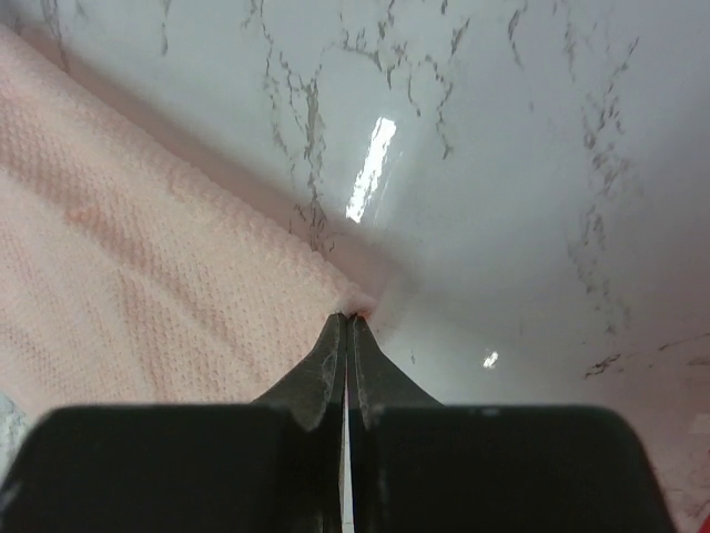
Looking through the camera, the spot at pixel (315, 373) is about 3.7 in away.
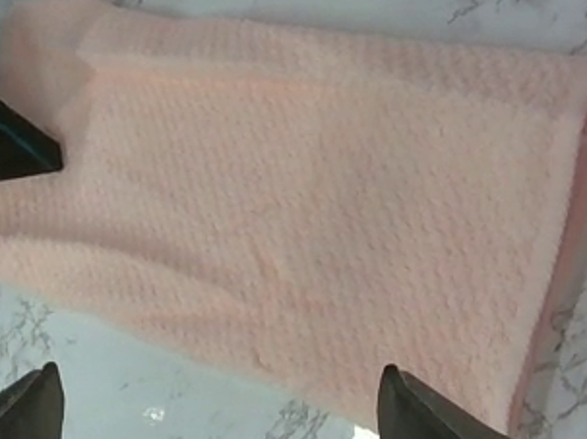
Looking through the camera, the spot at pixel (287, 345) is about 10.6 in away.
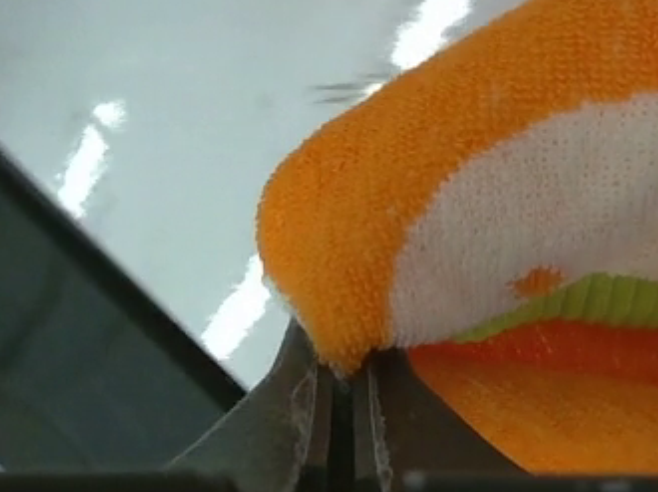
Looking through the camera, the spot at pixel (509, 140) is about 4.5 in away.
